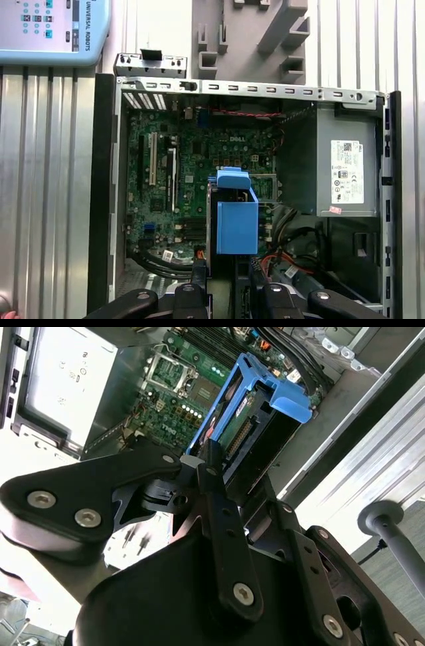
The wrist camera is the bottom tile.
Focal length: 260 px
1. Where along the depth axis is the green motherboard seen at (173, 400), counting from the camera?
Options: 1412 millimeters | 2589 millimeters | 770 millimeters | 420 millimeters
420 millimeters
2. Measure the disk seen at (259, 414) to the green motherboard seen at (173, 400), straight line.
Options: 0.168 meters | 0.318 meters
0.318 meters
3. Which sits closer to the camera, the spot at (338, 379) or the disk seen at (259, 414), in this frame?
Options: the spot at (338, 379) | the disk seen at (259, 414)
the disk seen at (259, 414)
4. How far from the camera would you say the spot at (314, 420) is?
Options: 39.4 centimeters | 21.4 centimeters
39.4 centimeters
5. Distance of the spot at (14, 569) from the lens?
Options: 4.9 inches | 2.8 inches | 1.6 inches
2.8 inches
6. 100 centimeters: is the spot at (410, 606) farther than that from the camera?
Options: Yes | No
Yes
